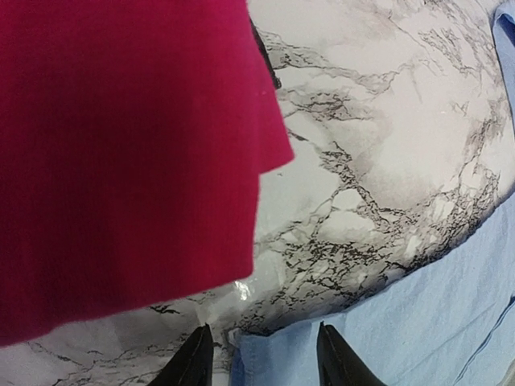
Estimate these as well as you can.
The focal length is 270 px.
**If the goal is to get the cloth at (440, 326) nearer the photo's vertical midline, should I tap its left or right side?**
right

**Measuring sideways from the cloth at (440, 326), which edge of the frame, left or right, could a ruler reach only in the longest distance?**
left

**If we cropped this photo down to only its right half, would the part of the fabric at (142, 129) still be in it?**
no

